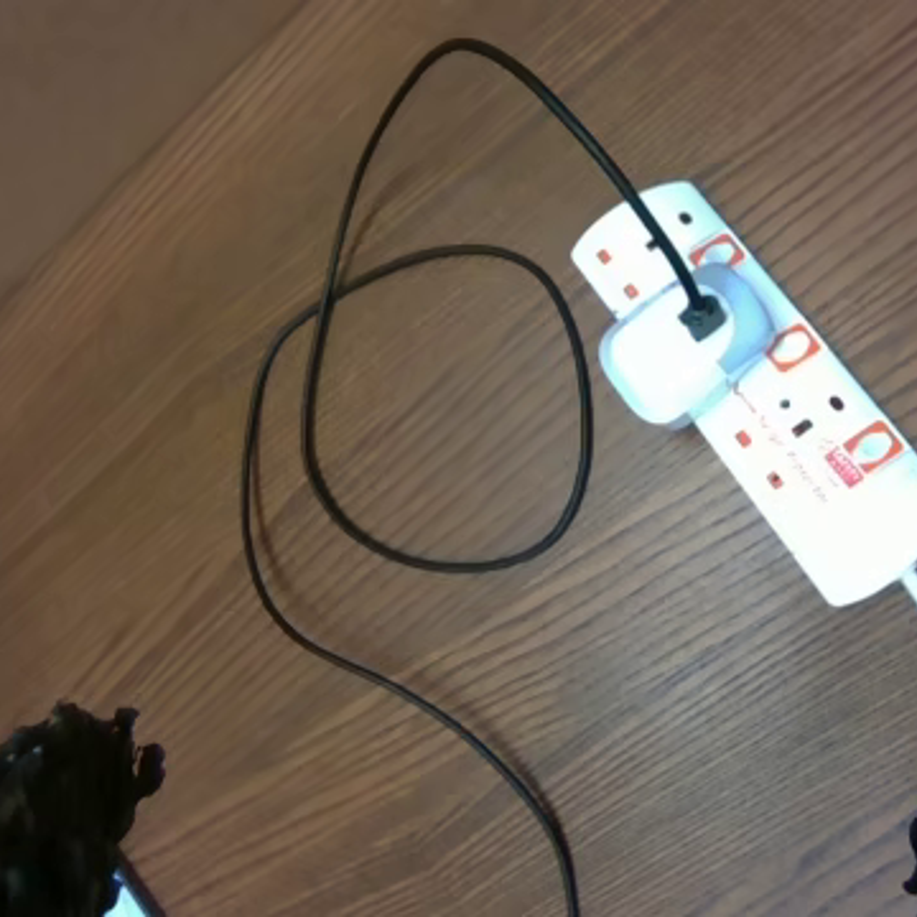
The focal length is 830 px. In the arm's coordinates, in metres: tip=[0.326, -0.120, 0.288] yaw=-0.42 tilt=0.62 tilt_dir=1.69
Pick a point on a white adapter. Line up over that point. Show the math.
White adapter: pixel (742, 373)
Where the gripper would land: (763, 591)
Error right in the picture ≈ -0.004 m
Error up in the picture ≈ 0.095 m
Picture right, in the arm's axes = (cos(yaw), sin(yaw)) = (cos(-0.42), sin(-0.42)) = (0.913, -0.408)
Picture up, in the arm's axes = (-sin(yaw), cos(yaw)) = (0.408, 0.913)
Move = error right * picture right + error up * picture up = -0.004 * (0.913, -0.408) + 0.095 * (0.408, 0.913) = (0.035, 0.088) m
Target = tip + move = (0.326, -0.120) + (0.035, 0.088) = (0.361, -0.032) m
Length of the move = sqrt(0.035^2 + 0.088^2) = 0.095 m
Lined up to begin with (within 0.02 m)? 0.095 >= 0.02, so no
